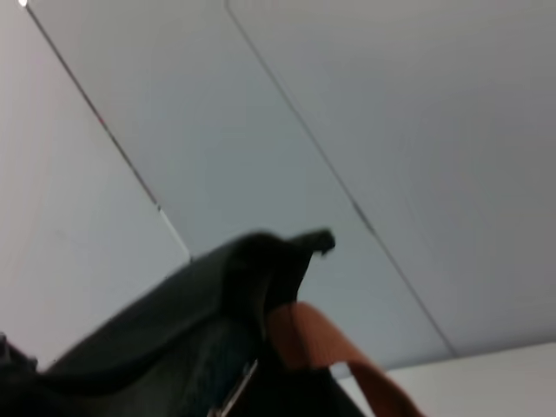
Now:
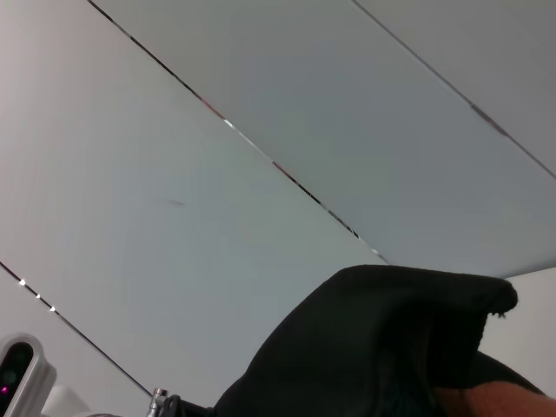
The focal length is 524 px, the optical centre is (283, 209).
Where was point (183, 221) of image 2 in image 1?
[59, 250]
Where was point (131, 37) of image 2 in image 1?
[67, 69]
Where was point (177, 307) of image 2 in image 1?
[22, 336]
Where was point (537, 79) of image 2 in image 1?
[406, 192]
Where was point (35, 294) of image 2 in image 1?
out of view
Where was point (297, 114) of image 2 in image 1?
[205, 177]
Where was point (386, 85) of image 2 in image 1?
[288, 169]
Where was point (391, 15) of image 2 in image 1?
[306, 110]
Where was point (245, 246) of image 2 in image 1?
[115, 292]
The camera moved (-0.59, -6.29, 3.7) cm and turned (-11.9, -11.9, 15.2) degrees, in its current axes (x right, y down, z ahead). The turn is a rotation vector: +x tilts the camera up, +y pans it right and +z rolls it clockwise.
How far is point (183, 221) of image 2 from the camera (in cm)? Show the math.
Match in image 1: (59, 250)
Lens distortion: small
Corrected for the turn = (59, 250) rotated by (11.9, 11.9, -15.2) degrees = (182, 182)
Disparity in y = 182 - 221 = -39 px
Pixels from centre = 182 - 209 = -27 px
Depth = (focal length * move down - pixels from centre * move ahead) / disparity = (524 * (-6.29) - (-27) * 3.7) / (-39) = (-3295.96 - (-99.9)) / (-39) = -3196.06 / (-39) = 82.0 cm
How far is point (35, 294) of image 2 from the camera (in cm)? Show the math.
Match in image 1: out of view, so can't triangulate
Depth ~ 74.1 cm
